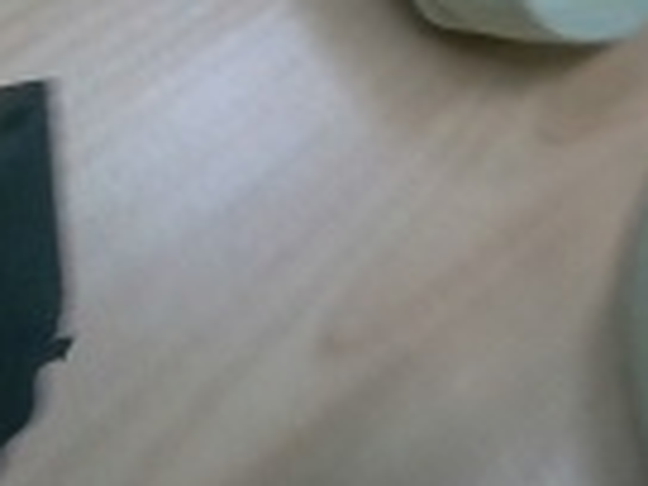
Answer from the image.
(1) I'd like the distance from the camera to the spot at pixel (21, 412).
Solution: Estimated at 9.0 centimeters.
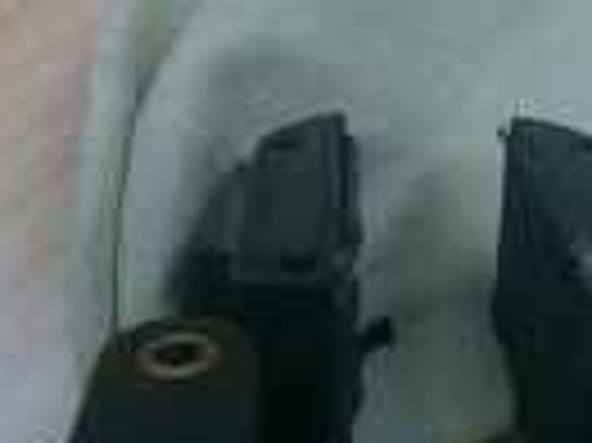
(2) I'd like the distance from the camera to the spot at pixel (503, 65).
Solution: Estimated at 10.6 centimeters.
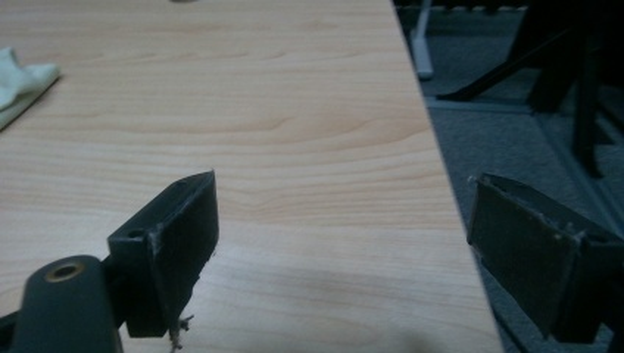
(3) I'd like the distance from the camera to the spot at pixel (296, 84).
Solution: Estimated at 24.8 centimeters.
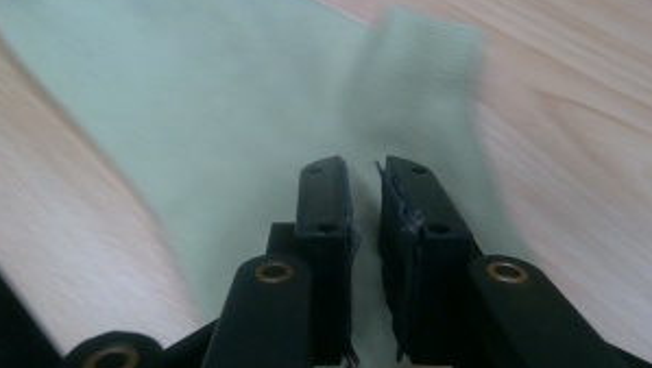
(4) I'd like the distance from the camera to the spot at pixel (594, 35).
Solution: Estimated at 13.1 centimeters.
